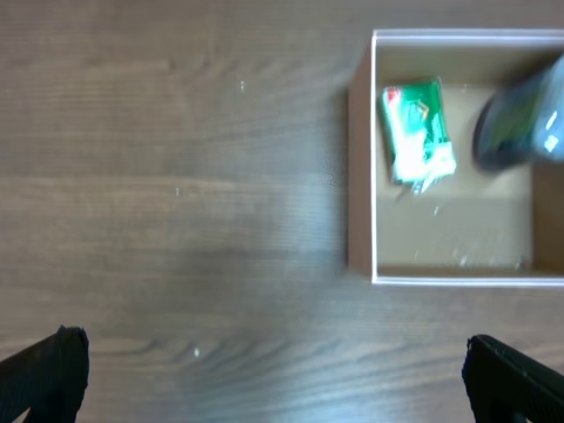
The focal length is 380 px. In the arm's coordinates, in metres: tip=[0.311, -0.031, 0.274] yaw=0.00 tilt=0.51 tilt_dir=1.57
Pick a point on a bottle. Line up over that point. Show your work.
Bottle: at (543, 118)
Where the gripper would land: (277, 262)
Error right in the image ≈ 0.196 m
Error up in the image ≈ 0.117 m
Image right, in the arm's axes = (cos(yaw), sin(yaw)) = (cos(0.00), sin(0.00)) = (1.000, 0.000)
Image up, in the arm's axes = (-sin(yaw), cos(yaw)) = (0.000, 1.000)
Move = error right · image right + error up · image up = 0.196 · (1.000, 0.000) + 0.117 · (0.000, 1.000) = (0.196, 0.117) m
Goal = tip + move = (0.311, -0.031) + (0.196, 0.117) = (0.507, 0.086) m
Length of the move = √(0.196² + 0.117²) = 0.228 m
Lined up to begin with (within 0.02 m)? 0.228 ≥ 0.02, so no
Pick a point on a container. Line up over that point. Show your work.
Container: at (522, 227)
Where the gripper would land: (277, 262)
Error right in the image ≈ 0.243 m
Error up in the image ≈ 0.038 m
Image right, in the arm's axes = (cos(yaw), sin(yaw)) = (cos(0.00), sin(0.00)) = (1.000, 0.000)
Image up, in the arm's axes = (-sin(yaw), cos(yaw)) = (0.000, 1.000)
Move = error right · image right + error up · image up = 0.243 · (1.000, 0.000) + 0.038 · (0.000, 1.000) = (0.243, 0.038) m
Goal = tip + move = (0.311, -0.031) + (0.243, 0.038) = (0.554, 0.007) m
Length of the move = √(0.243² + 0.038²) = 0.246 m
Lined up to begin with (within 0.02 m)? 0.246 ≥ 0.02, so no
